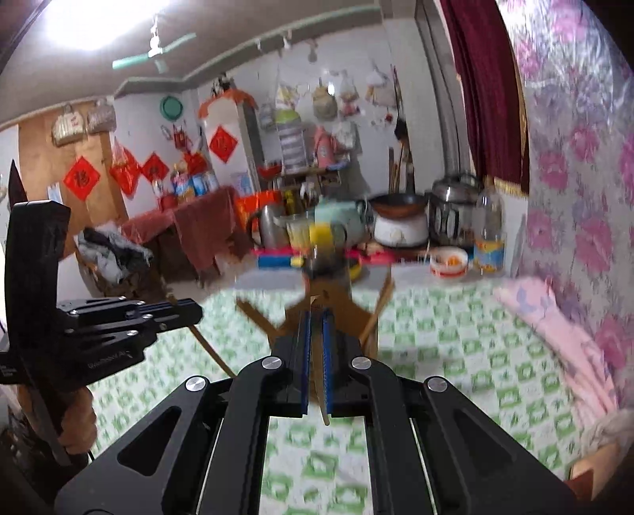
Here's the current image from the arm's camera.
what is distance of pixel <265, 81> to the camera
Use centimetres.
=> Approximately 220.7 cm.
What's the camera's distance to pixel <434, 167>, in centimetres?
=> Approximately 196.2 cm.
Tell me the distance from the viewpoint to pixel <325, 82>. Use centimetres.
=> Approximately 204.5 cm.
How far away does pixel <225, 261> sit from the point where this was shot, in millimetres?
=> Approximately 2186 mm.
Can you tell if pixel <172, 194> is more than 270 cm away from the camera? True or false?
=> False.
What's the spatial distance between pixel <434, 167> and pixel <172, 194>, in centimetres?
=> Approximately 225.8 cm.
